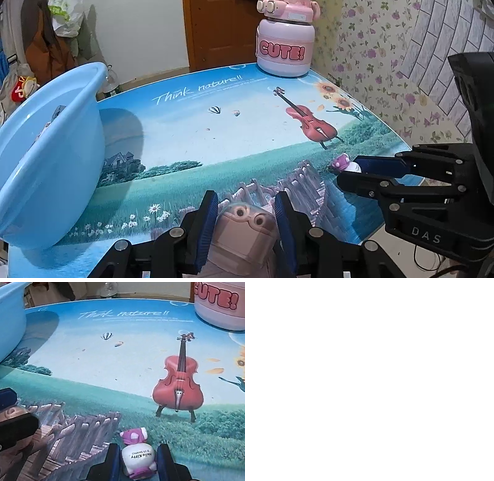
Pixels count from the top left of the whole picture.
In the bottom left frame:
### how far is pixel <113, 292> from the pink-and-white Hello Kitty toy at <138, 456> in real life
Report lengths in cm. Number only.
165.0

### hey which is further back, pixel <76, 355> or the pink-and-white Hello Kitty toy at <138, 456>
pixel <76, 355>

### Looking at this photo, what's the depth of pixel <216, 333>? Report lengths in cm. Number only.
23.2

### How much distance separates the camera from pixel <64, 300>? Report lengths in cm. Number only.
140.5

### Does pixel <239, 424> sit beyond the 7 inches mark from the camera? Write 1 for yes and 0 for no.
0

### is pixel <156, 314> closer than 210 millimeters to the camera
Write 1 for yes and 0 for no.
0

